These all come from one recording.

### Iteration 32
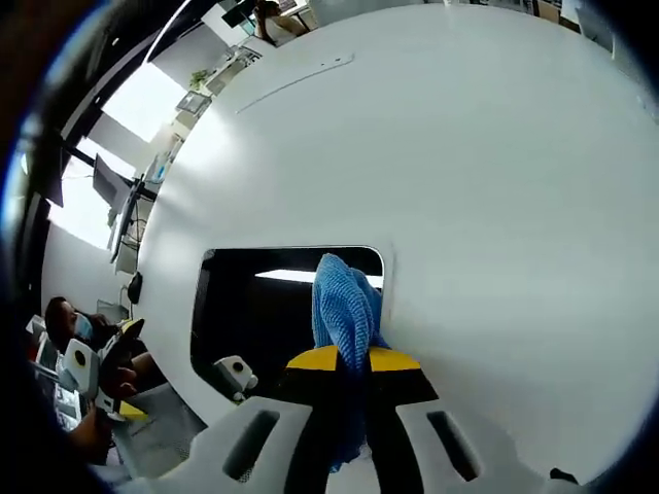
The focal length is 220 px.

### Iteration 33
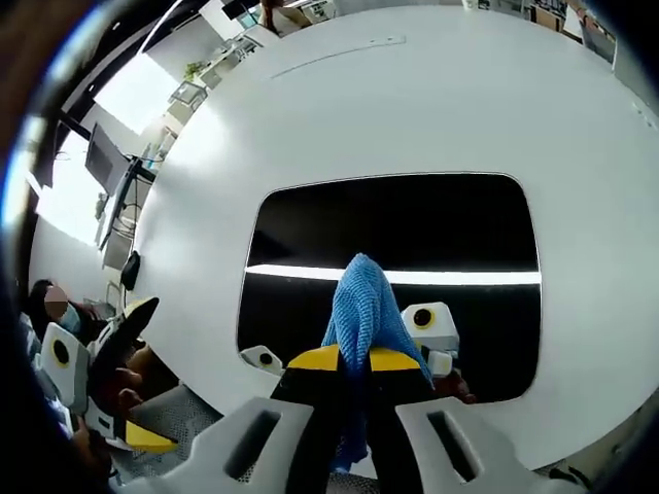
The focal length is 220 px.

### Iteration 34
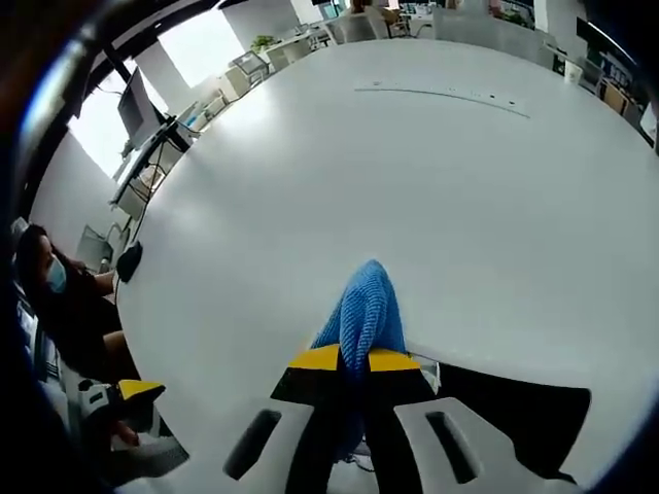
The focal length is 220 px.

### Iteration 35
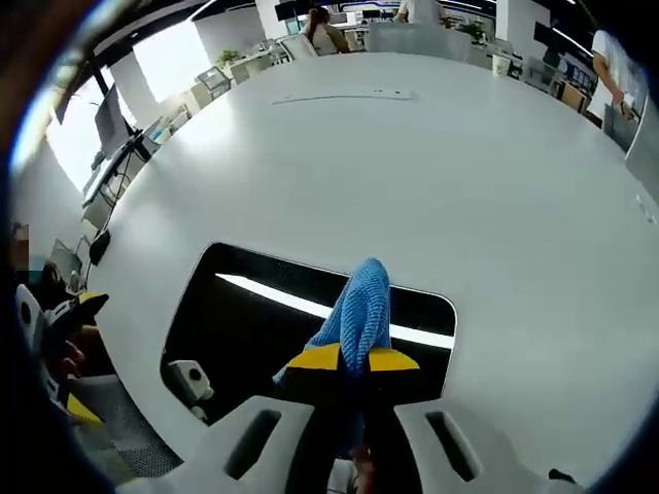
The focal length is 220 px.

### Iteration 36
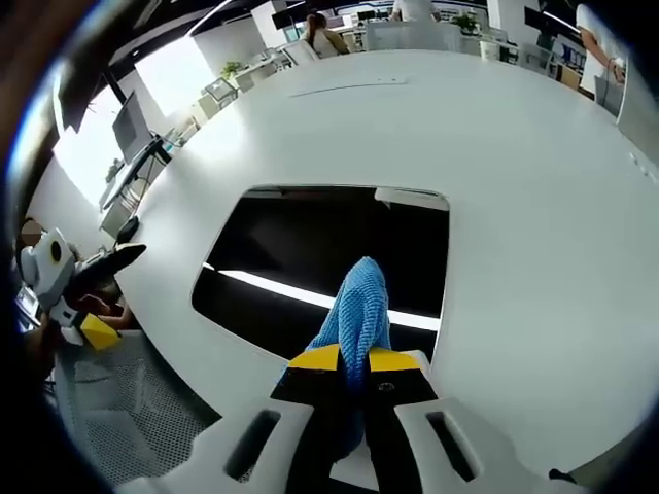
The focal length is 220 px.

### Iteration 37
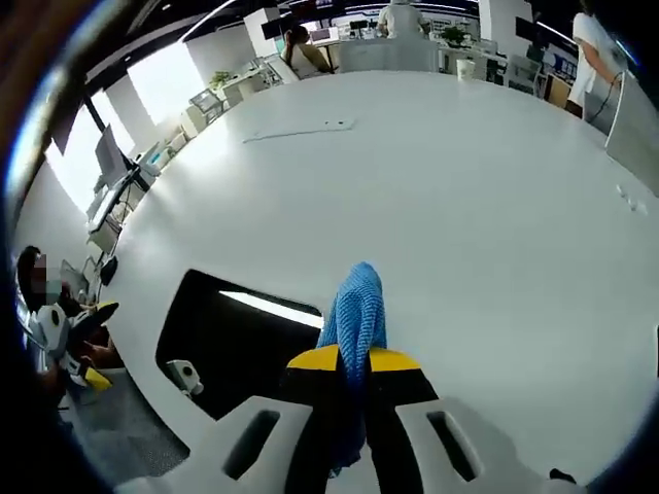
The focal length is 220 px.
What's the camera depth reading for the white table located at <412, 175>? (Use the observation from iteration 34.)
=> About 185 millimeters from the camera.
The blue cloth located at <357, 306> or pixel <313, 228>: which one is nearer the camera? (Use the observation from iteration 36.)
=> The blue cloth located at <357, 306> sits closer.
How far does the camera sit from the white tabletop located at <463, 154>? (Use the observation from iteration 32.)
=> I'd estimate 137 millimeters.
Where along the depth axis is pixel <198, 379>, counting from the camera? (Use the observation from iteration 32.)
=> Around 188 millimeters.
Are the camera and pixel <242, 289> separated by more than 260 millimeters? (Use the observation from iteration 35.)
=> no
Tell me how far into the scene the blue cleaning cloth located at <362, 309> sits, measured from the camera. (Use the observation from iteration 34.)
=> It's 100 millimeters away.
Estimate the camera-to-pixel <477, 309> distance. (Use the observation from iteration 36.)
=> It's 121 millimeters away.
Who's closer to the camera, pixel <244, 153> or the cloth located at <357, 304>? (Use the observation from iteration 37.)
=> The cloth located at <357, 304> is closer to the camera.
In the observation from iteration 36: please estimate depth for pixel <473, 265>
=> The camera is 136 millimeters from pixel <473, 265>.
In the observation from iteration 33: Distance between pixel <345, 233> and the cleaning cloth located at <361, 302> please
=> Around 68 millimeters.
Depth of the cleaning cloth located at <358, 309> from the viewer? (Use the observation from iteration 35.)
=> 100 millimeters or so.
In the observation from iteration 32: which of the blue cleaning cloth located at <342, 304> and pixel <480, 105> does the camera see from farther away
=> Farther: pixel <480, 105>
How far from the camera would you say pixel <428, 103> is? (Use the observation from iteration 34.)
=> Around 240 millimeters.
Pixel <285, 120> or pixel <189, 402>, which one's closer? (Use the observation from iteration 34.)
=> The nearer one is pixel <189, 402>.
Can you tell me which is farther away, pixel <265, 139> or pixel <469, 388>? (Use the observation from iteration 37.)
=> That's pixel <265, 139>.
